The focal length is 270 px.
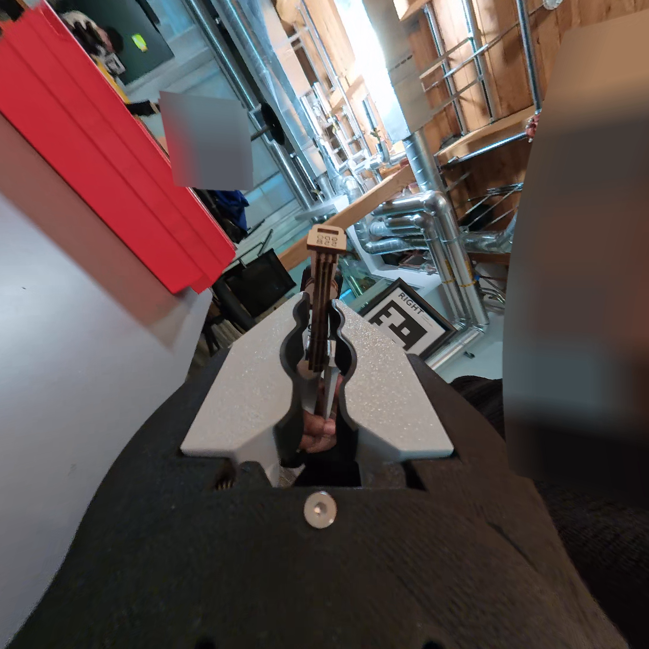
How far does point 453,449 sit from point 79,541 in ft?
0.25

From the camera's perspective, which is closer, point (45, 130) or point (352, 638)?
point (352, 638)

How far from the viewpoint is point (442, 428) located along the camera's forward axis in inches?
2.72

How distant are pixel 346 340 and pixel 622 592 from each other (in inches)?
8.87

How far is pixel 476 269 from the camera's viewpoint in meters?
3.31

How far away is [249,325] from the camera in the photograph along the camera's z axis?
2.25 meters

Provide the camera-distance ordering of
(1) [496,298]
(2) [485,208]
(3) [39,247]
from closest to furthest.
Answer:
1. (3) [39,247]
2. (2) [485,208]
3. (1) [496,298]

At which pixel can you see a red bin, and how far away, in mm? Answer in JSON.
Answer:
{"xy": [105, 158], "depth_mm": 301}

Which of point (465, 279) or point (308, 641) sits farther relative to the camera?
point (465, 279)

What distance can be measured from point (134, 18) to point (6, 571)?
678.7cm

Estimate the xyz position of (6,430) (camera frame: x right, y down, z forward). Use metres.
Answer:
(-0.120, 0.040, 0.103)

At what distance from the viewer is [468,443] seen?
2.59 inches

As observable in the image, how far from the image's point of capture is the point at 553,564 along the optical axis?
0.154 feet

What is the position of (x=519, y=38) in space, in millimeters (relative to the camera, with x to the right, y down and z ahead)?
(1476, -2167, 2062)

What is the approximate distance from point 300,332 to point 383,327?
77.3 cm

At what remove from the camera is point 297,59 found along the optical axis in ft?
12.64

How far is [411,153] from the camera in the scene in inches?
100.93

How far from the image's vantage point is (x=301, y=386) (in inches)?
9.95
